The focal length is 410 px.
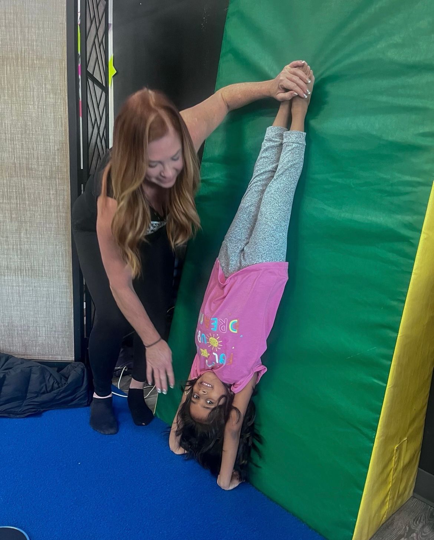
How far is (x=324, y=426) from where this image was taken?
1135mm

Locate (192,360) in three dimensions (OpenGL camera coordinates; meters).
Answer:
(-0.09, -0.34, -1.54)

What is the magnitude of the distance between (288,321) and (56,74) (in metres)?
1.28

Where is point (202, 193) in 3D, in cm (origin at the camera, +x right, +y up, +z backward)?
(-5, 27, -148)

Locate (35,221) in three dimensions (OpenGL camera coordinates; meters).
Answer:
(-0.77, 0.21, -1.75)

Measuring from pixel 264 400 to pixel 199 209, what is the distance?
691 mm

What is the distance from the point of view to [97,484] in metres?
1.34

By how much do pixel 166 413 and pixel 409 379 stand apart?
37.4 inches

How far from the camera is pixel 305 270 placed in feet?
3.87

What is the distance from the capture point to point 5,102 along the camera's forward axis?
163 centimetres

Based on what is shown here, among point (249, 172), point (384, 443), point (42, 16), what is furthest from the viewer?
point (42, 16)

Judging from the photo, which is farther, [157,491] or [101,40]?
[101,40]

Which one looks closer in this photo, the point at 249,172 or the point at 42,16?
the point at 249,172

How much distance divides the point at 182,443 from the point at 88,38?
158 centimetres

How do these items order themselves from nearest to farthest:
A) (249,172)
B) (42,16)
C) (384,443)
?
1. (384,443)
2. (249,172)
3. (42,16)

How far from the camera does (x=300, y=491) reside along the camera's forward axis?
121 centimetres

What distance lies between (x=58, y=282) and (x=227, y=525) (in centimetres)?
117

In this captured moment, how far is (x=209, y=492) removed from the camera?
1322 millimetres

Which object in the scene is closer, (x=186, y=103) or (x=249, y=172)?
(x=249, y=172)

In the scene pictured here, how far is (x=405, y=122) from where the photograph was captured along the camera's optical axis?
0.96m

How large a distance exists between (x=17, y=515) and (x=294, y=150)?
1327mm

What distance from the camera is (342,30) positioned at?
1.06m

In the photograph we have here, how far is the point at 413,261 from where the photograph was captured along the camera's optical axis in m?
0.96
